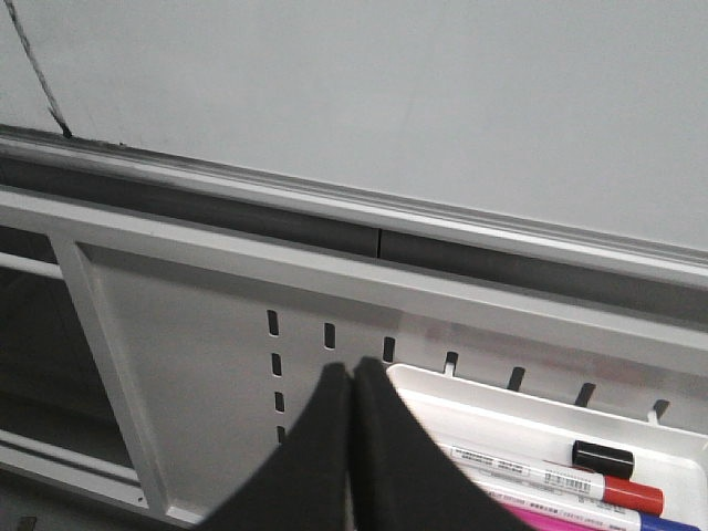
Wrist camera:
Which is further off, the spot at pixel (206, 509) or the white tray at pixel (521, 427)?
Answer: the spot at pixel (206, 509)
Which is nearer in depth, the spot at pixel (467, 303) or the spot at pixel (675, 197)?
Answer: the spot at pixel (675, 197)
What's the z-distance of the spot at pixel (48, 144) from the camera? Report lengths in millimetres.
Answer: ~326 millimetres
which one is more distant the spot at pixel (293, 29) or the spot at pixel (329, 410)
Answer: the spot at pixel (293, 29)
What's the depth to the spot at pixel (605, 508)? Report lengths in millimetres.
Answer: ~325 millimetres
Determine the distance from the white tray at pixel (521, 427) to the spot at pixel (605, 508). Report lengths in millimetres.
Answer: ~65 millimetres
